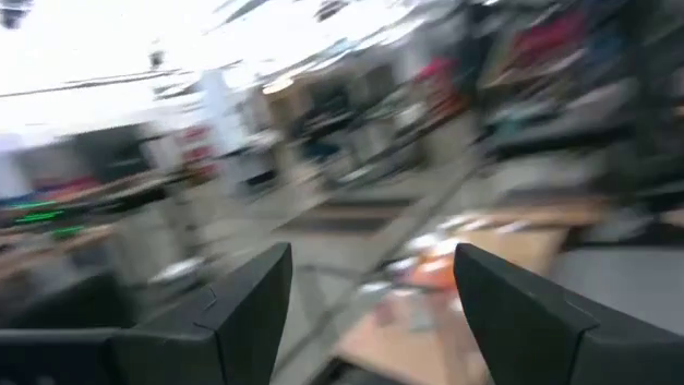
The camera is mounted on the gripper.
Identify the one closer to the camera: pixel (193, 106) or pixel (654, 321). Reply in plain English.
Pixel (193, 106) and pixel (654, 321) differ in depth, and the closer of them is pixel (654, 321).
Tell me how far into the scene pixel (350, 295) sits, measured from the camera. No need to be exact. Reply in plain English.
The distance between the lens and pixel (350, 295) is 7 feet.
Of pixel (50, 103) and pixel (179, 43), which is a longer way from the camera? Reply in plain English.
In terms of distance to the camera, between pixel (50, 103) and pixel (179, 43) the larger belongs to pixel (179, 43).
Camera-to-pixel (570, 245) range? No need to be exact. Reply in plain English.
From the viewpoint of this photo, pixel (570, 245) is 2 feet away.
Give me the depth of pixel (145, 24). No need to be exact. Reply in plain English.
Along the camera's viewing axis, pixel (145, 24) is 12 feet out.
How far are pixel (179, 43) and pixel (50, 103) from each other? No need to be exact. Reply in plain English.
The 3D distance between pixel (179, 43) and pixel (50, 103) comes to 4 feet.
